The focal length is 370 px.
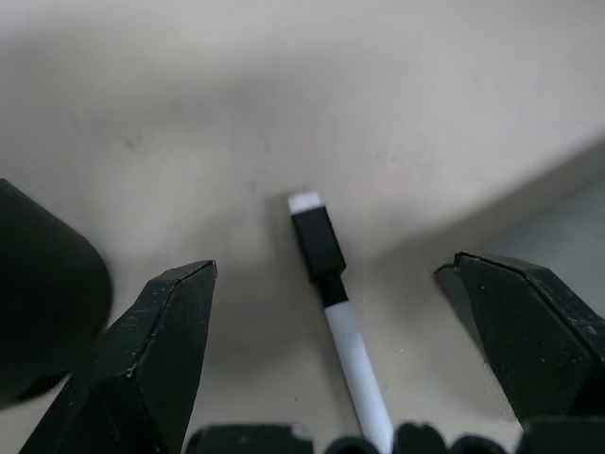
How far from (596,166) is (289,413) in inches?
5.98

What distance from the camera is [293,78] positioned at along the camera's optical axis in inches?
6.16

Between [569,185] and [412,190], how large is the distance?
63mm

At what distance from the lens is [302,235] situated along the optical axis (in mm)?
136

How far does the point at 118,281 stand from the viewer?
5.10 inches

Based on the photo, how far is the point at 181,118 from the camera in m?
0.149

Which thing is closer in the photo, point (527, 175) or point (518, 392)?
point (518, 392)

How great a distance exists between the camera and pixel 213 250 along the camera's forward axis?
135mm

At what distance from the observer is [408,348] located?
127mm

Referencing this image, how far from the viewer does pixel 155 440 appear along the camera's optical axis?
62 mm

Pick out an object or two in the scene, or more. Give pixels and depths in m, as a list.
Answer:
- black cap (317, 247): 0.134 m

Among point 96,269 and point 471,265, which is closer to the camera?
point 471,265

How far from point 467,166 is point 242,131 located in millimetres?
91

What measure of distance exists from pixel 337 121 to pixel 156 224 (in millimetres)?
81

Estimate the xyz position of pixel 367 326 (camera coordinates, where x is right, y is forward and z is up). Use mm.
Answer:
(22, 128, -34)

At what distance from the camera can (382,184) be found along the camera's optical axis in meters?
0.145

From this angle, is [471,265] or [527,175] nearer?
[471,265]

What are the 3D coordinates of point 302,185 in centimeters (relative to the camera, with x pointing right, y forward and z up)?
(0.0, 14.4, 1.7)
